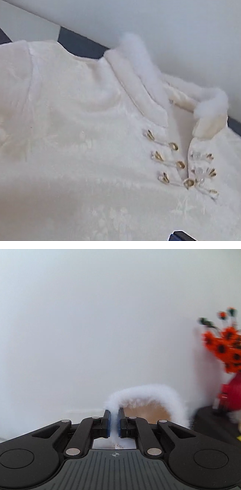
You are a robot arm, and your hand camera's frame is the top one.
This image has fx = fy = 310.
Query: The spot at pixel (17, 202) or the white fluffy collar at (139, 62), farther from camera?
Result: The more distant is the white fluffy collar at (139, 62).
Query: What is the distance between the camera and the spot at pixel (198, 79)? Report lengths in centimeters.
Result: Approximately 46.6cm.
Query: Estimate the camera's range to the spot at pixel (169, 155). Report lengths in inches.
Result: Around 12.6in.
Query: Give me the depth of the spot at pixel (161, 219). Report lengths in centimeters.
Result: The spot at pixel (161, 219) sits about 25.6cm away.
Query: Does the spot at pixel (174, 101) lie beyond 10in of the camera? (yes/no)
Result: Yes
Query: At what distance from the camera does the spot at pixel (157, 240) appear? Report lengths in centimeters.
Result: Maybe 23.9cm.
